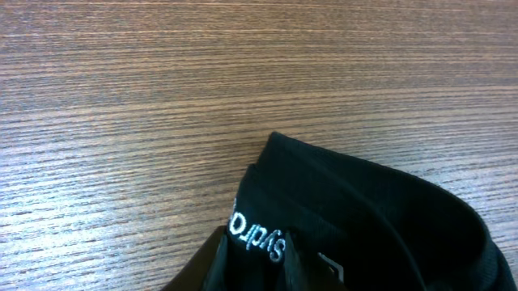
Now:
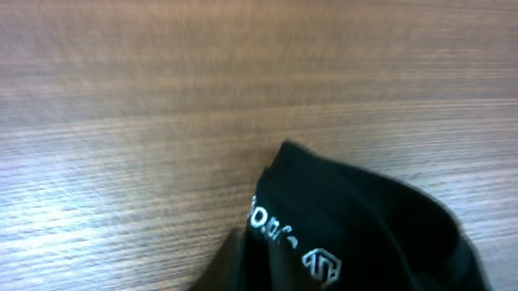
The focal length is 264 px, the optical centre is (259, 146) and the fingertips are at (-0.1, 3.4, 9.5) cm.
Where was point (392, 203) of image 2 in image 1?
[403, 204]
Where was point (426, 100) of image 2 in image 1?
[439, 87]
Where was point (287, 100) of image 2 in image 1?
[283, 86]
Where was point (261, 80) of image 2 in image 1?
[252, 63]
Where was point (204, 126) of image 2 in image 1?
[186, 115]
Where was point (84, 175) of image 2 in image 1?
[41, 172]
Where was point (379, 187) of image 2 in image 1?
[388, 184]
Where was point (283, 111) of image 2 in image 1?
[278, 98]
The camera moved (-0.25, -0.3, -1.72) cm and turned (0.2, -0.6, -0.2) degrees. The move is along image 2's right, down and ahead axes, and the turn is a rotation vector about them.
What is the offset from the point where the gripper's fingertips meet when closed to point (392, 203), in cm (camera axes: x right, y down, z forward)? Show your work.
In image 1: (403, 204)
Lens distortion: small
With the camera's turn undone = (403, 204) rotated by (-0.2, 0.6, 0.2) degrees = (407, 206)
Parallax in x = 407 - 392 = 15 px
Pixels from centre = 407 - 259 = 148 px
Depth = (focal length * move right - pixels from centre * move ahead) / parallax = (264 * (-0.25) - 148 * (-1.72)) / 15 = (-66 - (-254.56)) / 15 = 188.56 / 15 = 12.6 cm
Right of the camera = (x - centre x) * depth / focal length = (392 - 259) * 12.6 / 264 = 6.3 cm
Down from the camera = (y - centre y) * depth / focal length = (203 - 146) * 12.6 / 264 = 2.7 cm
Offset = (right, down, depth) - fingertips = (6.3, 2.7, 12.6) - (-0.1, 3.4, 9.5) = (6.4, -0.7, 3.1) cm
If I closed now, would that point be between the fingertips? no
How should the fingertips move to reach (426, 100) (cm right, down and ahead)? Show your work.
In image 1: (439, 87)
Lens distortion: small
With the camera's turn undone = (439, 87) rotated by (-0.2, 0.6, 0.2) degrees = (443, 88)
Parallax in x = 443 - 426 = 17 px
Pixels from centre = 443 - 259 = 184 px
Depth = (focal length * move right - pixels from centre * move ahead) / parallax = (264 * (-0.25) - 184 * (-1.72)) / 17 = (-66 - (-316.48)) / 17 = 250.48 / 17 = 14.7 cm
Right of the camera = (x - centre x) * depth / focal length = (426 - 259) * 14.7 / 264 = 9.3 cm
Down from the camera = (y - centre y) * depth / focal length = (100 - 146) * 14.7 / 264 = -2.6 cm
Offset = (right, down, depth) - fingertips = (9.3, -2.6, 14.7) - (-0.1, 3.4, 9.5) = (9.4, -6.0, 5.2) cm
If I closed now, would that point be between the fingertips? no
